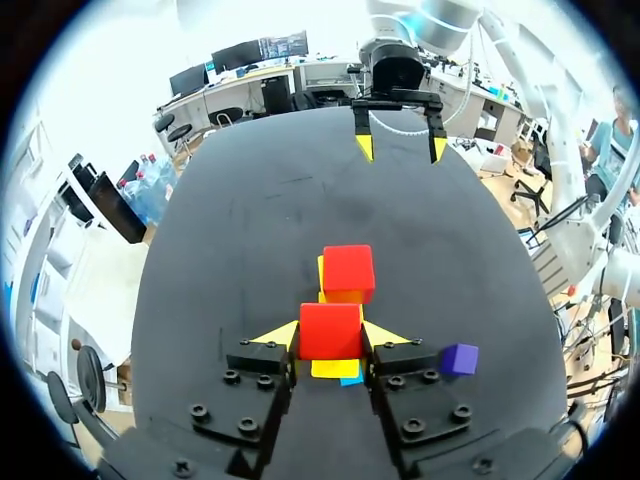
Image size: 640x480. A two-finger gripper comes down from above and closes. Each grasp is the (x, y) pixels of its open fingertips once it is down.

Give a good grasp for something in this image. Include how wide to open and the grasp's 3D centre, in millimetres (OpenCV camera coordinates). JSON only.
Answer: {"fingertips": [[425, 370], [481, 351]], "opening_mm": 79, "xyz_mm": [140, 129, 177]}

